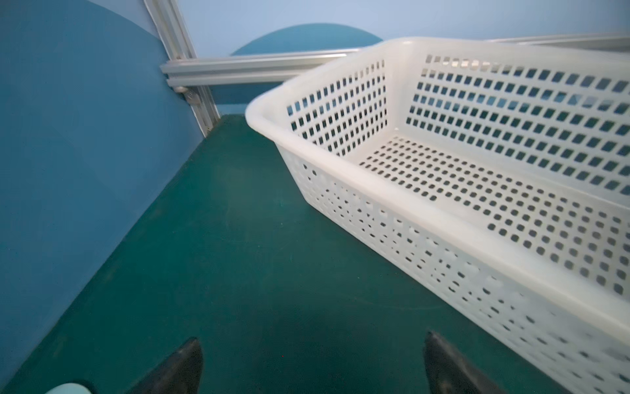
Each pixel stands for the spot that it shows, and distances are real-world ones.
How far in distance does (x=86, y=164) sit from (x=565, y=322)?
412 mm

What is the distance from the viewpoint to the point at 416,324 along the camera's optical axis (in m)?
0.16

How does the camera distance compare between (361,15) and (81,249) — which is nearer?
(81,249)

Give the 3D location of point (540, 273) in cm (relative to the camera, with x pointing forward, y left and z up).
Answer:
(8.1, -8.5, -2.4)

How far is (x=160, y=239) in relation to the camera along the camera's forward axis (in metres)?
0.24

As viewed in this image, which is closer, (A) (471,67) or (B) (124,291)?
(B) (124,291)

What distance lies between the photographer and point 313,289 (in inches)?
7.22

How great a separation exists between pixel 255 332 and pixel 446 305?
146 mm

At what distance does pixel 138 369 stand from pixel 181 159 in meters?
0.32

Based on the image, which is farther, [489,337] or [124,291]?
[124,291]

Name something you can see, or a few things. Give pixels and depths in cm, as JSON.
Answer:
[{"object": "silver frame rail", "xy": [239, 65], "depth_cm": 34.5}, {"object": "white perforated plastic basket", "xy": [259, 113], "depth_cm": 18.7}]

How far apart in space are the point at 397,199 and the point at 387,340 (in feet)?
0.33

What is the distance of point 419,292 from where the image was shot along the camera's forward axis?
0.17 meters

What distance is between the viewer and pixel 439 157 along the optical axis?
278 millimetres

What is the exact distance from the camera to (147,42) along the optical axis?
341 millimetres

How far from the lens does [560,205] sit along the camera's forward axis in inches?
8.57

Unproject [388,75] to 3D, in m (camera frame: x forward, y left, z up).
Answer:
(0.285, -0.099, 0.156)

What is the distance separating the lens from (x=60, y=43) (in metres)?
0.24
